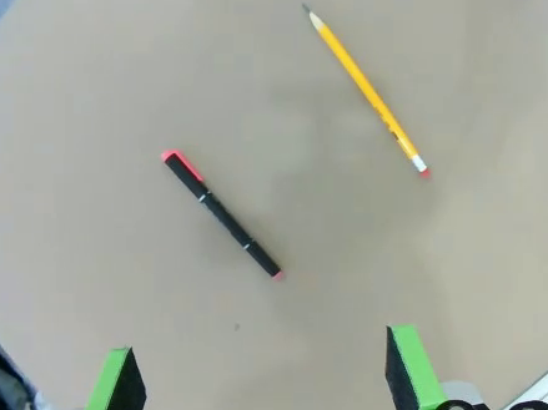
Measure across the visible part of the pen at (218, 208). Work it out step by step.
Real span ≈ 13.7 cm
Endpoints: (167, 151), (280, 277)
Apparent span = √((280 - 167)² + (277 - 151)²) = 169 px
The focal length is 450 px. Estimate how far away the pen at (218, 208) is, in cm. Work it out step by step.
Distance from the camera = focal length × real span / apparent span = 450 × 13.7 / 169 = 36.5 cm
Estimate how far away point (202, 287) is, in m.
0.383
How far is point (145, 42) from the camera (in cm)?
35.4
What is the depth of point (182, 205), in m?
0.373
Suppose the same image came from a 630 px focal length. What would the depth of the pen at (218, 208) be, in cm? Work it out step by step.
Distance from the camera = focal length × real span / apparent span = 630 × 13.7 / 169 = 51.1 cm
